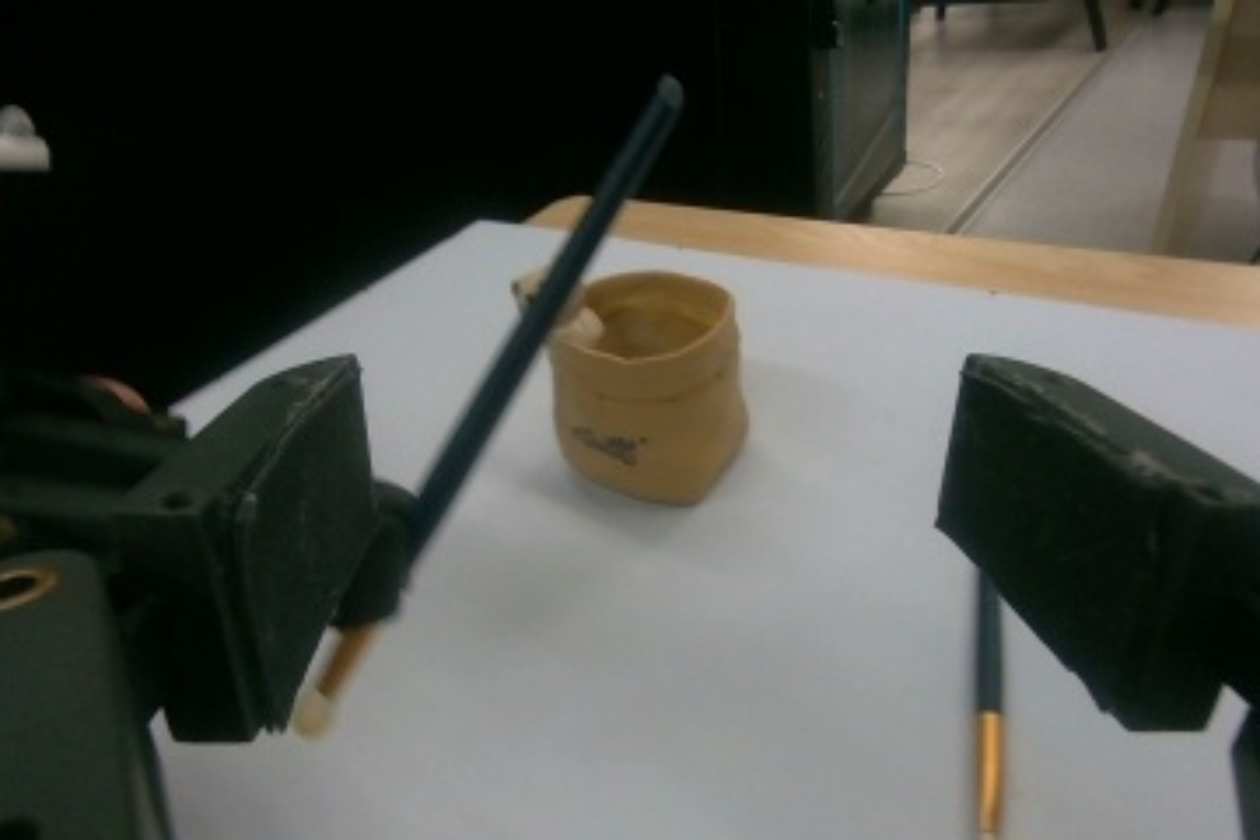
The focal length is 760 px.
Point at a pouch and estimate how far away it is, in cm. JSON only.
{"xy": [645, 383], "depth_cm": 28.5}
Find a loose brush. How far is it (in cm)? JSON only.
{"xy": [985, 698], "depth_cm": 22.6}
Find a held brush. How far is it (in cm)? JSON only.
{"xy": [540, 330], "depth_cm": 14.7}
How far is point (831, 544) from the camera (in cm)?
29.3
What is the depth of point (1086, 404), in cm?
8.4
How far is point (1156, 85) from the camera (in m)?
2.349
